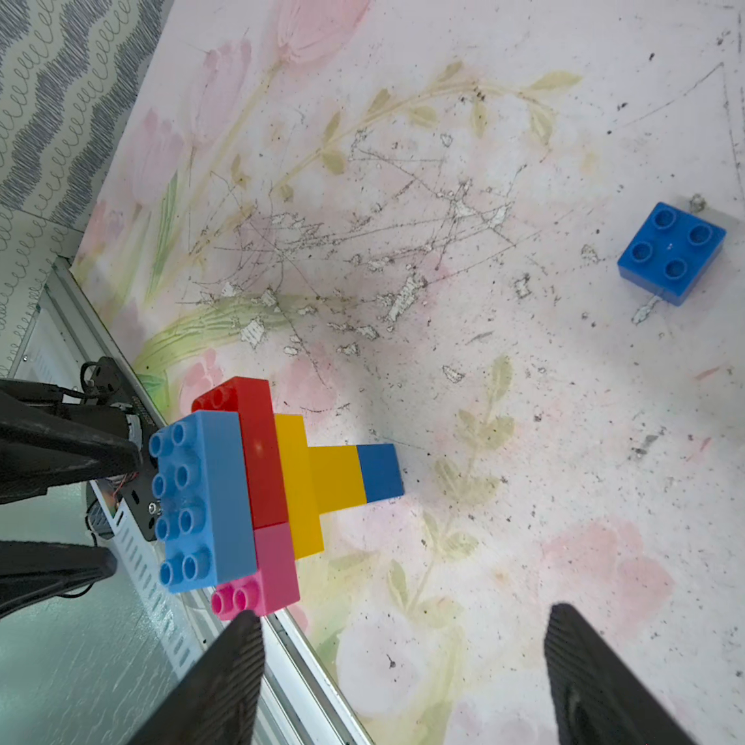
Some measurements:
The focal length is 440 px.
Toward the red block at [253, 488]: must the loose blue brick at [671, 253] shift left or right in the frame? Answer: left
To land on the red block at [253, 488], should the loose blue brick at [671, 253] move up or down on screen? Answer: down
